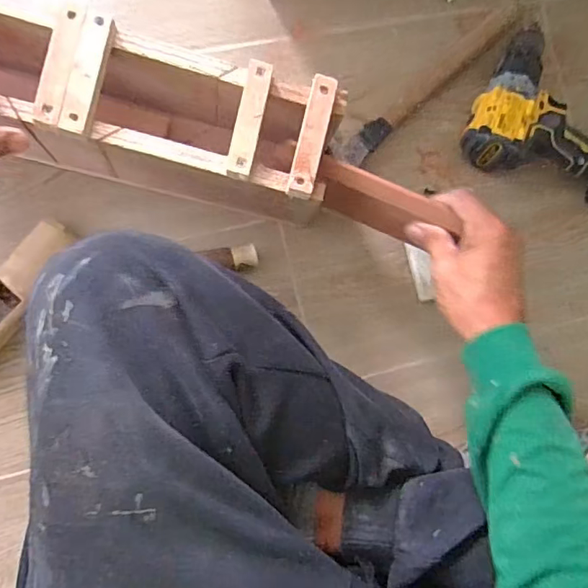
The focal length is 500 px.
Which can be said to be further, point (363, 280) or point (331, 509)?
point (363, 280)

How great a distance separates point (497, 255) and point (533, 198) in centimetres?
25.0

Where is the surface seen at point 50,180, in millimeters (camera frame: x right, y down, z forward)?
(-265, -121, 557)

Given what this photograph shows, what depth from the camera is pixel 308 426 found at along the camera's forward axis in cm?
41.3

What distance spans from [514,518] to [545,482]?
3.6 centimetres

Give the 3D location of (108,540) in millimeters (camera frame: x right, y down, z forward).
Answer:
(-137, 182, 357)

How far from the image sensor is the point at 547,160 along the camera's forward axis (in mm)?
604

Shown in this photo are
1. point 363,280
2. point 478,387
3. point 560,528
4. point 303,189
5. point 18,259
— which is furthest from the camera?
point 363,280

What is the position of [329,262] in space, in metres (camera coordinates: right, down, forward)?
(0.041, -0.034, 0.582)

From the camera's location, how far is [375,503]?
46.8 cm

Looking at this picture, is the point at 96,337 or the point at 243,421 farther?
the point at 243,421

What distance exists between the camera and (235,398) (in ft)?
1.234

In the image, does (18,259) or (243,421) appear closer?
(243,421)

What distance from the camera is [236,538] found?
36.8 centimetres

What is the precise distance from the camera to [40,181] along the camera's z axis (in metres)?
0.554

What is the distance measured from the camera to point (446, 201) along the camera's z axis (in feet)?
1.510

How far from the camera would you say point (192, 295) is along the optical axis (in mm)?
380

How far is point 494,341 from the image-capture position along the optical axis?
40.5cm

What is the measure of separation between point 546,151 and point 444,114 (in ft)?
0.420

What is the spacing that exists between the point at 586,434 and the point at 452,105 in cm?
41.8

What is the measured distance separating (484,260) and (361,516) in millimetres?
266

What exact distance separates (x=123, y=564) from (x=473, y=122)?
0.565 m

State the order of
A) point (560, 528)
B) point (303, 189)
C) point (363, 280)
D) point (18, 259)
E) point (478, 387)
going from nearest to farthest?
point (560, 528)
point (478, 387)
point (303, 189)
point (18, 259)
point (363, 280)
